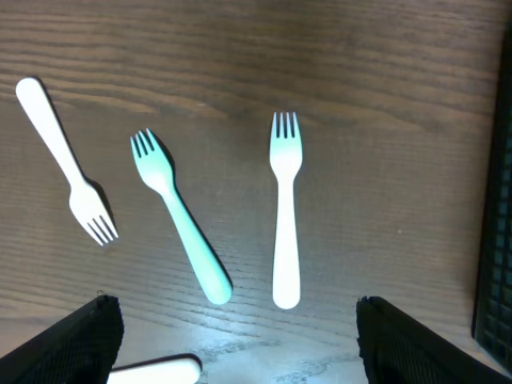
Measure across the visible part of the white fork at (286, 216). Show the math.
Physical span ~ 16.0 cm
Edge pixels: (286, 113), (286, 308)
Apparent span = 308 - 113 = 195 px
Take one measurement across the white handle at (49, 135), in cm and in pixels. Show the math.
Physical span ~ 10.1 cm
Edge pixels: (24, 79), (71, 184)
Apparent span = sqrt((71 - 24)**2 + (184 - 79)**2) = 115 px
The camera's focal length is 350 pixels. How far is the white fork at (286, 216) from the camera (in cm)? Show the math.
Distance from the camera = focal length * physical span / apparent span = 350 * 16.0 / 195 = 28.7 cm
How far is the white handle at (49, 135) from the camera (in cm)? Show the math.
Distance from the camera = focal length * physical span / apparent span = 350 * 10.1 / 115 = 30.7 cm
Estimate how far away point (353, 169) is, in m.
0.285
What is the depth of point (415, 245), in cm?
28.1
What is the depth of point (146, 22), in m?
0.297
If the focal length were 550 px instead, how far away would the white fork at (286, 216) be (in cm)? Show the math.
Distance from the camera = focal length * physical span / apparent span = 550 * 16.0 / 195 = 45.1 cm
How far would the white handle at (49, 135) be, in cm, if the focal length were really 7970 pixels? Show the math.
Distance from the camera = focal length * physical span / apparent span = 7970 * 10.1 / 115 = 700.0 cm
